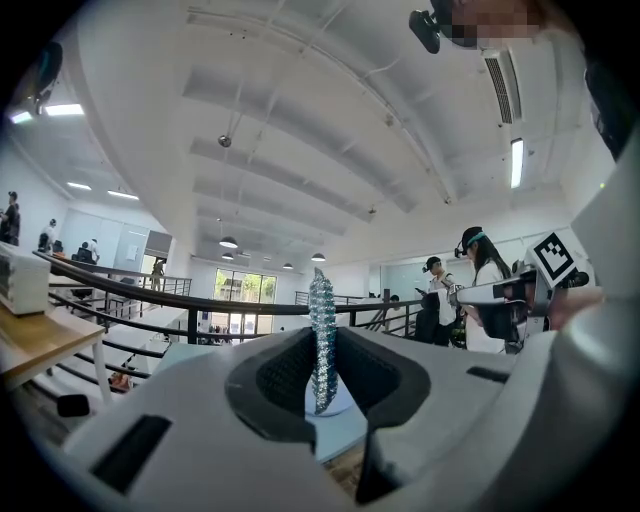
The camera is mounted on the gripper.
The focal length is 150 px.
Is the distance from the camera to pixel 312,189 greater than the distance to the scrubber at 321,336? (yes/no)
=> Yes.
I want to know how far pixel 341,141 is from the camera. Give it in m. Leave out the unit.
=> 2.53
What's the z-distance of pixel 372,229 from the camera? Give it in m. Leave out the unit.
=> 5.43
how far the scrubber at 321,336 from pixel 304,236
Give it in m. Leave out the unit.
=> 6.49
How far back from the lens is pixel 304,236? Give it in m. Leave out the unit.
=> 6.49
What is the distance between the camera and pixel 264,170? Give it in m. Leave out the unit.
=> 3.27
